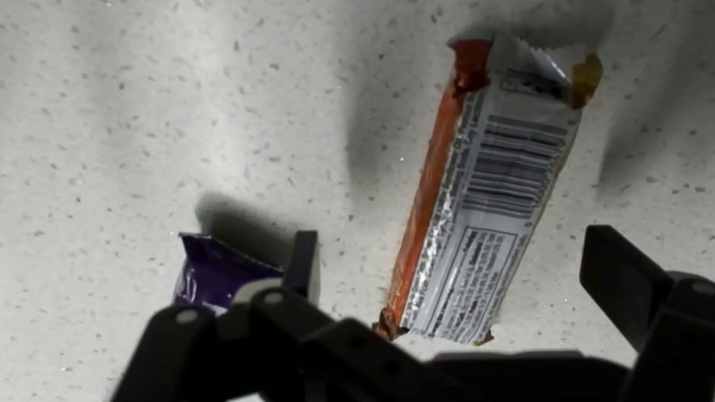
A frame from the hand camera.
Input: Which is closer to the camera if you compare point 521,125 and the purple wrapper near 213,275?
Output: point 521,125
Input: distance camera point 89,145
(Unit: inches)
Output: about 7.0 inches
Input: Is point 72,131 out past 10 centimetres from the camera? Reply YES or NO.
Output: YES
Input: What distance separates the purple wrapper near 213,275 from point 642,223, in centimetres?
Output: about 15.7 centimetres
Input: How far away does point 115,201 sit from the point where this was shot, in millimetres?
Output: about 188 millimetres
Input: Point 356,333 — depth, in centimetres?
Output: about 9.6 centimetres
